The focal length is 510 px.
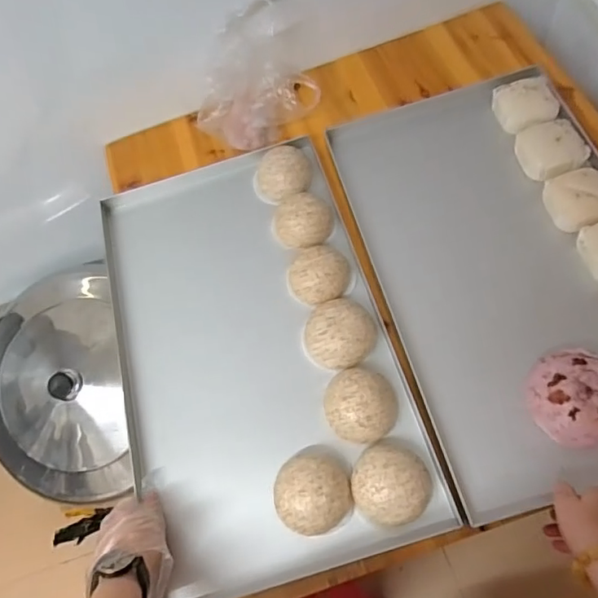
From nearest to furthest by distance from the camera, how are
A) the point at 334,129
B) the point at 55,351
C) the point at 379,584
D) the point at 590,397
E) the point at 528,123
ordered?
1. the point at 590,397
2. the point at 528,123
3. the point at 334,129
4. the point at 55,351
5. the point at 379,584

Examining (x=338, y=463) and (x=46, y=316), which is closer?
(x=338, y=463)

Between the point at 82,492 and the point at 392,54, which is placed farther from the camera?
the point at 82,492

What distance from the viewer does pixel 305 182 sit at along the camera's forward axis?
78.5 centimetres

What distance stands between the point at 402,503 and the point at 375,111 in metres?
0.604

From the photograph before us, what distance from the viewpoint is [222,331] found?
900 millimetres

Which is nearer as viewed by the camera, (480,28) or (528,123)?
(528,123)

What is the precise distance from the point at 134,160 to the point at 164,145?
5.8 centimetres

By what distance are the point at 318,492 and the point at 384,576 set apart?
810 millimetres

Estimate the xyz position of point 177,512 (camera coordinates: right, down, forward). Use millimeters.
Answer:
(-150, 262, 627)

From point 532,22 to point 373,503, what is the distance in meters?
0.958

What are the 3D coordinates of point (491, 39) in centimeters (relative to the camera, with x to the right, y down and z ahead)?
(32.8, -44.1, 86.8)

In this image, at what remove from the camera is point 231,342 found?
0.902 meters

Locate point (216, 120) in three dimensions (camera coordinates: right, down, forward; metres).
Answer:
(-0.132, -0.285, 0.814)

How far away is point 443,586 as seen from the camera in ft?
3.876

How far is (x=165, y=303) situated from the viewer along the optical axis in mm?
876

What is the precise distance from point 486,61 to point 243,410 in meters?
0.725

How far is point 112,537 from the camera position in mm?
550

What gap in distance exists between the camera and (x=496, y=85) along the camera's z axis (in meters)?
0.786

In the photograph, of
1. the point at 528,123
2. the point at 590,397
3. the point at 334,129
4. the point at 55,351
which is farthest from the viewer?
the point at 55,351

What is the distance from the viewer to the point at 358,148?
835mm

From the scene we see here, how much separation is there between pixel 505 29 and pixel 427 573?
3.793 feet

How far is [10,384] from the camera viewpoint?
41.44 inches
